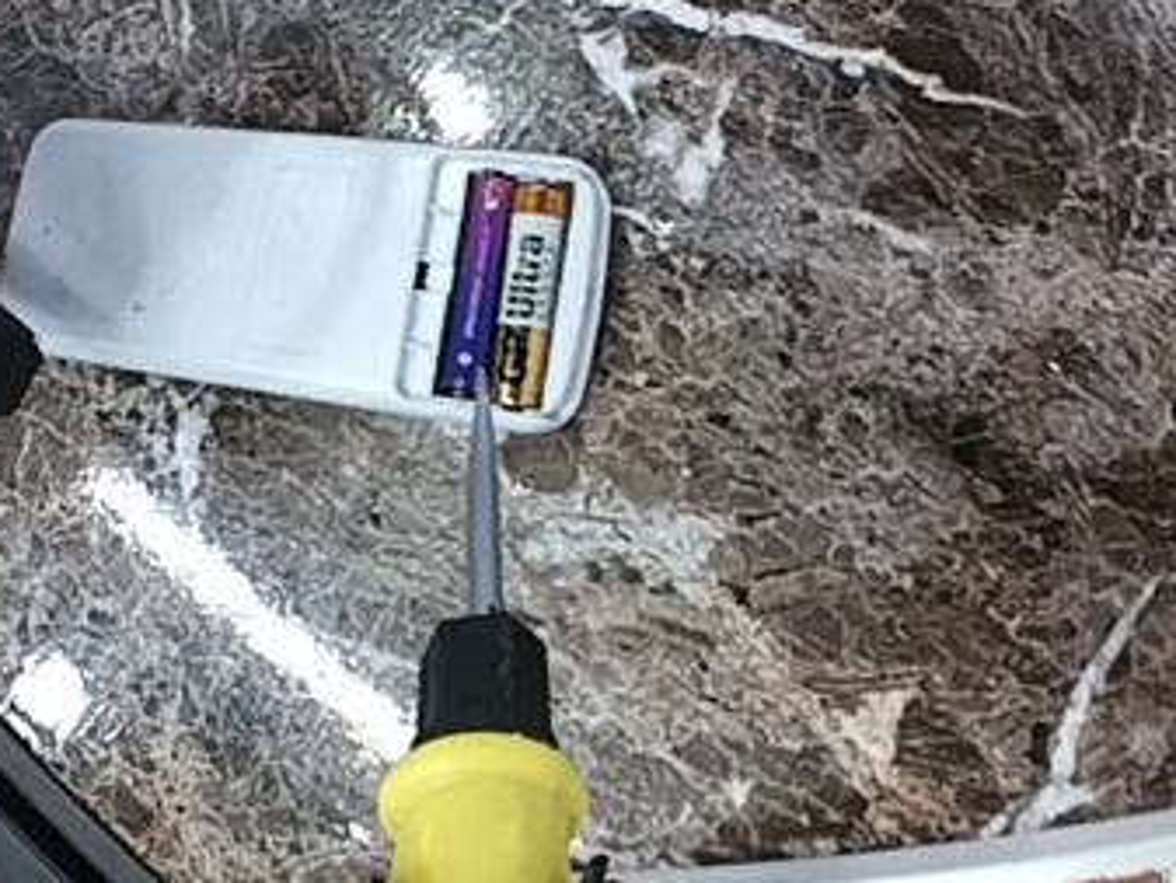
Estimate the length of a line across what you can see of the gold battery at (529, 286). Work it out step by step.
Physical size ≈ 4.3 cm
Edge pixels: (512, 406), (545, 181)
Size in the image = √((545 − 512)² + (406 − 181)²) = 227 px
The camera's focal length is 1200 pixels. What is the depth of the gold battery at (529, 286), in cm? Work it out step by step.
Distance = focal length × physical size ÷ size in the image = 1200 × 4.3 ÷ 227 = 22.7 cm
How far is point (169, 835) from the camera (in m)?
0.244
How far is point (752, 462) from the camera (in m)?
0.228
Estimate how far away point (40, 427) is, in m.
0.267
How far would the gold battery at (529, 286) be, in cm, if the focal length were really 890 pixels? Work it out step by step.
Distance = focal length × physical size ÷ size in the image = 890 × 4.3 ÷ 227 = 16.9 cm
